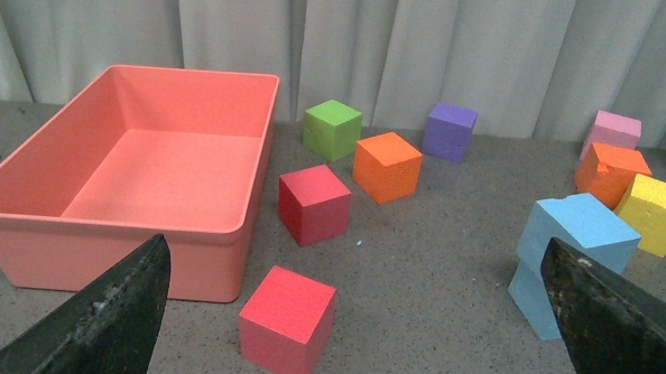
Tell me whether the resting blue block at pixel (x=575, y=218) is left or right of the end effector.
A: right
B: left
A
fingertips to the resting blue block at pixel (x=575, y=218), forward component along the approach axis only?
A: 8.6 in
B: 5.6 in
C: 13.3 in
A
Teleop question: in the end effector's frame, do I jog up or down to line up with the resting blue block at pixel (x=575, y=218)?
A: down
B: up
A
